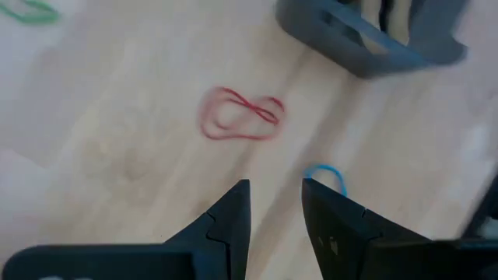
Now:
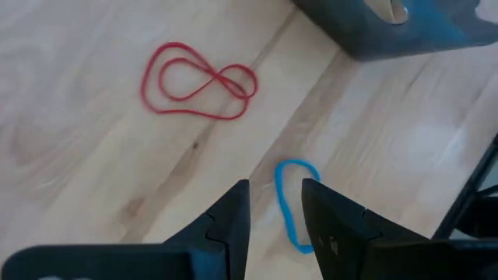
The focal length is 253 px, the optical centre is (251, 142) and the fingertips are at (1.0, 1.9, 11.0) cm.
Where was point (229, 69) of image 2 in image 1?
[262, 102]
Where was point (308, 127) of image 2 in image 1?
[329, 138]
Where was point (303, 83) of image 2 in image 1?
[322, 104]
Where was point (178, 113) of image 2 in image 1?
[227, 138]
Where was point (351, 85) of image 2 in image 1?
[363, 99]
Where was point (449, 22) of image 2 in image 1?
[416, 52]
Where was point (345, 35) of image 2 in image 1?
[350, 62]
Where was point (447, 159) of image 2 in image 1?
[466, 156]
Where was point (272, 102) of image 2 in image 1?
[297, 122]
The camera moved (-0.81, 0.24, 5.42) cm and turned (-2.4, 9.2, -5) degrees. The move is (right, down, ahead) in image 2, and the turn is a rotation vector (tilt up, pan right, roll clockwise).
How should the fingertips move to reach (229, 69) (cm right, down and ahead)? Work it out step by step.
In image 1: (262, 102)
Lens distortion: small
Corrected for the turn = (262, 102) rotated by (2.4, -9.2, 5) degrees = (225, 90)
Shift in y = 90 - 69 = 21 px
Pixels from centre = 90 - 142 = -52 px
Depth = (focal length * move down - pixels from centre * move ahead) / shift = (253 * 0.24 - (-52) * 5.42) / 21 = (60.72 - (-281.84)) / 21 = 342.56 / 21 = 16.3 cm
Right of the camera = (x - centre x) * depth / focal length = (229 - 251) * 16.3 / 253 = -1.4 cm
Down from the camera = (y - centre y) * depth / focal length = (69 - 142) * 16.3 / 253 = -4.7 cm
From the fingertips = (right, down, depth) - fingertips = (-1.4, -4.7, 16.3) - (1.0, 1.9, 11.0) = (-2.4, -6.6, 5.3) cm
Between the fingers? no
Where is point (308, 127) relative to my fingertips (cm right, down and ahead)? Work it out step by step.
In image 1: (329, 138)
Lens distortion: small
Corrected for the turn = (329, 138) rotated by (2.4, -9.2, 5) degrees = (287, 133)
Shift in x = 287 - 308 = -21 px
Pixels from centre = 287 - 251 = 36 px
Depth = (focal length * move right - pixels from centre * move ahead) / shift = (253 * (-0.81) - 36 * 5.42) / (-21) = (-204.93 - 195.12) / (-21) = -400.05 / (-21) = 19.1 cm
Right of the camera = (x - centre x) * depth / focal length = (308 - 251) * 19.1 / 253 = 4.3 cm
Down from the camera = (y - centre y) * depth / focal length = (127 - 142) * 19.1 / 253 = -1.1 cm
From the fingertips = (right, down, depth) - fingertips = (4.3, -1.1, 19.1) - (1.0, 1.9, 11.0) = (3.3, -3.0, 8.1) cm
Between the fingers? no
